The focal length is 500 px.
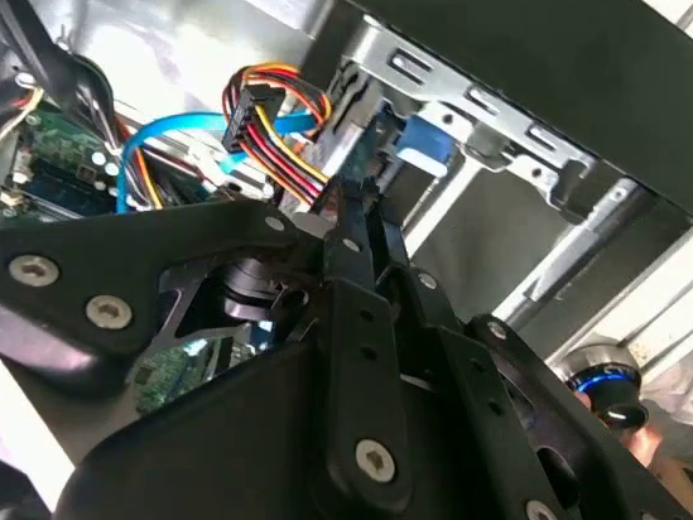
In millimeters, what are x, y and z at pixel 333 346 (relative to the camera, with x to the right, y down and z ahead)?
(-2, 14, 80)

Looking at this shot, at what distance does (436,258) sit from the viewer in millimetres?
299

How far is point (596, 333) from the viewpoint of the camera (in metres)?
0.431

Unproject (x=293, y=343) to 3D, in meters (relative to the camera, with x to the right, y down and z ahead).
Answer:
(-0.009, 0.014, 0.086)

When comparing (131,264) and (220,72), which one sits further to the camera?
(220,72)

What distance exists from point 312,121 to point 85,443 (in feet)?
0.587

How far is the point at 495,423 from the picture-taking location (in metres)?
0.082

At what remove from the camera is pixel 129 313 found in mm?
70

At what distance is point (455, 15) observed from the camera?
0.123 metres

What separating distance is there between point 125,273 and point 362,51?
9.0cm

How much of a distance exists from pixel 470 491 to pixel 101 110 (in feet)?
0.759

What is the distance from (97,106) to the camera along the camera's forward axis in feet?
0.751

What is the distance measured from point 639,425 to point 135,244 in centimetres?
45.9

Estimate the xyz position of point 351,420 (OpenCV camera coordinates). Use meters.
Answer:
(0.001, 0.022, 0.068)

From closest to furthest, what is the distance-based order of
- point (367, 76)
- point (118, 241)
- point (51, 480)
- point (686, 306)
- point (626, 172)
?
point (51, 480) < point (118, 241) < point (626, 172) < point (367, 76) < point (686, 306)

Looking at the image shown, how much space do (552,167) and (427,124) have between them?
0.043 meters

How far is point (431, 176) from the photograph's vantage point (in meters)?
0.171

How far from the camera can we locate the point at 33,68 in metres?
0.176

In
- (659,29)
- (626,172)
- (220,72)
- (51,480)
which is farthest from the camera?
(220,72)

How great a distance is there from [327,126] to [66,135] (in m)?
0.186

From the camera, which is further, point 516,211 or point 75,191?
point 75,191

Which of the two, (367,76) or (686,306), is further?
(686,306)

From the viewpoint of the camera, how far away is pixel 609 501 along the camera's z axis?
0.086m
